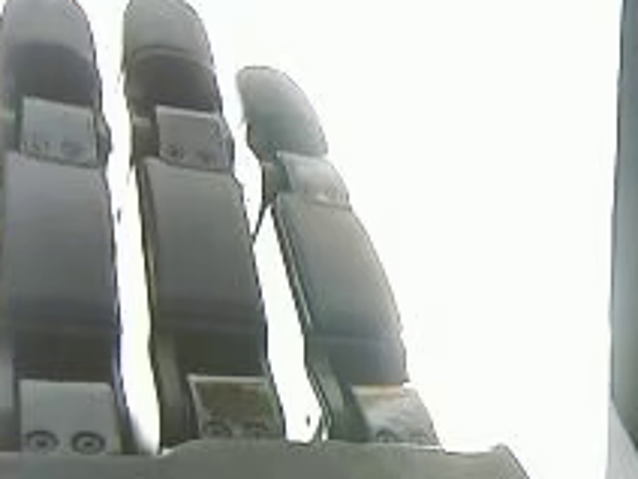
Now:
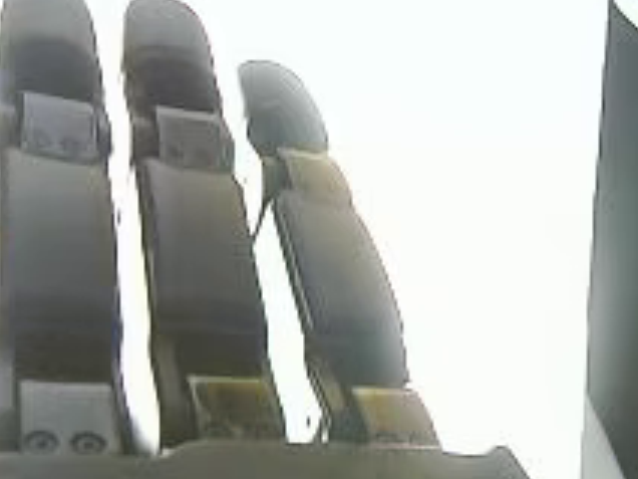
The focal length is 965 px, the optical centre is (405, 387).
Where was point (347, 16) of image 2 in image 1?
[362, 32]
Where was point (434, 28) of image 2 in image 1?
[449, 41]
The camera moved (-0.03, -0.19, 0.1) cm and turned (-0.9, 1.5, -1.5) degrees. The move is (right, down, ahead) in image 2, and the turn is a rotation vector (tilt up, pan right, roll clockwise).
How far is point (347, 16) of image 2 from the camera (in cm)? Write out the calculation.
Same point in image 1: (362, 32)
Lens distortion: small
Without the rotation = (362, 32) rotated by (0.9, -1.5, 1.5) degrees = (346, 13)
Shift in y = 13 - 16 = -3 px, too small to triangulate
Estimated depth ≈ 46.2 cm
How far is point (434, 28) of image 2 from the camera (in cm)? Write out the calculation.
Same point in image 1: (449, 41)
Lens distortion: small
Without the rotation = (449, 41) rotated by (0.9, -1.5, 1.5) degrees = (433, 25)
Shift in y = 25 - 28 = -3 px, too small to triangulate
Estimated depth ≈ 49.5 cm
